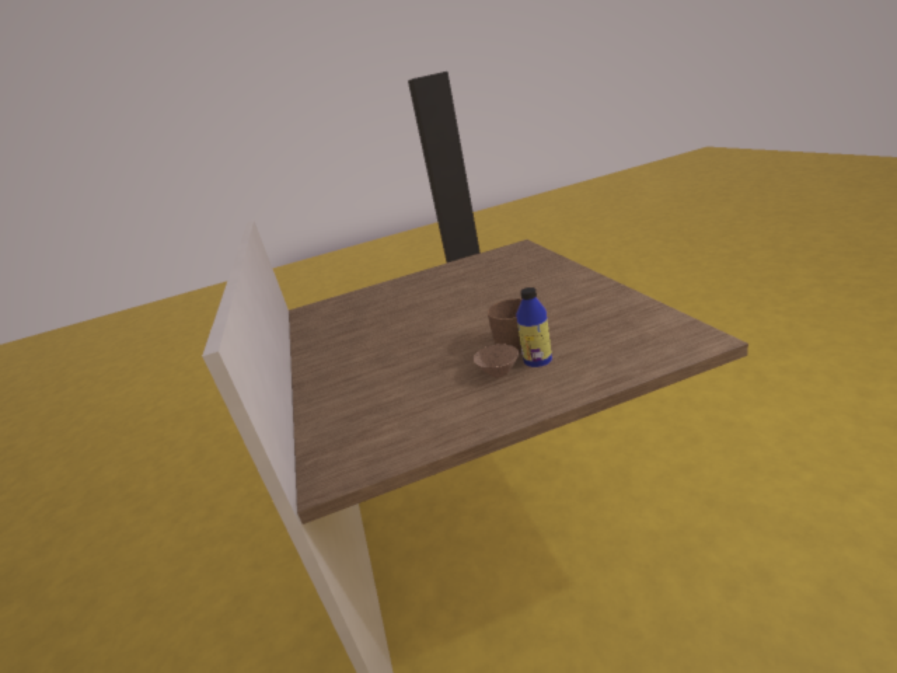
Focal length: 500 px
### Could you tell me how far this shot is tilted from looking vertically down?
64°.

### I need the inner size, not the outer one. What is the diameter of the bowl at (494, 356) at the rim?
89 millimeters.

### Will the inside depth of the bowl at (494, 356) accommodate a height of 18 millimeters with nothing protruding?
Yes.

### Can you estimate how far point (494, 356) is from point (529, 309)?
138 millimeters.

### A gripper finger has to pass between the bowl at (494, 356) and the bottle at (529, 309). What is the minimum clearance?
12 millimeters.

